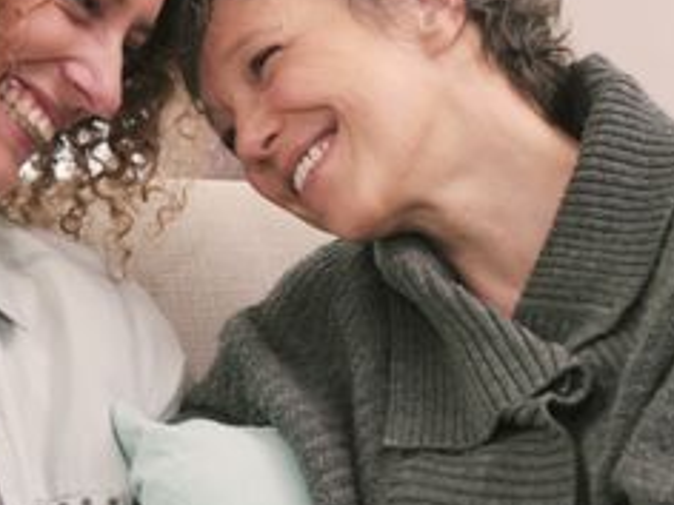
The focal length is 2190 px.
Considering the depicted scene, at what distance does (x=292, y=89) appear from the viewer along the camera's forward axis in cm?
170

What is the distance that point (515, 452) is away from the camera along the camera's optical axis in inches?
63.7

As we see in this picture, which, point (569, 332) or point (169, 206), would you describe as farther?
point (169, 206)

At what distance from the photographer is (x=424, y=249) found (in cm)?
174

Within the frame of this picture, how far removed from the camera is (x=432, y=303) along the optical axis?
169cm

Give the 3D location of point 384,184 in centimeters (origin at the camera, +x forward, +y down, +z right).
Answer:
(169, -5, 4)

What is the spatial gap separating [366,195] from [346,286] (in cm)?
14

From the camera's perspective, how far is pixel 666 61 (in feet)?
9.79

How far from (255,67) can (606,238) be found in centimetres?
32

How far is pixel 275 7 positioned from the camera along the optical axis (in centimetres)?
174

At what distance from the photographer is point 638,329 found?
62.4 inches

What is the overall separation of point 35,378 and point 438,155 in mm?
375

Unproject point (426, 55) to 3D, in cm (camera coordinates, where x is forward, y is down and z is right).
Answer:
(173, -15, 7)

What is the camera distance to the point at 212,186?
2.10 m

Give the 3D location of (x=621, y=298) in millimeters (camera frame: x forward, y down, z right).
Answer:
(1604, 33, 204)

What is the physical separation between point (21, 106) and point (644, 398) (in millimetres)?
542

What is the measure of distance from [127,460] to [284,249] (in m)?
0.35

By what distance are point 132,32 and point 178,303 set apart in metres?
0.32

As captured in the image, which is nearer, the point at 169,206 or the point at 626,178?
the point at 626,178

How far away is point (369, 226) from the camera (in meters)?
1.71
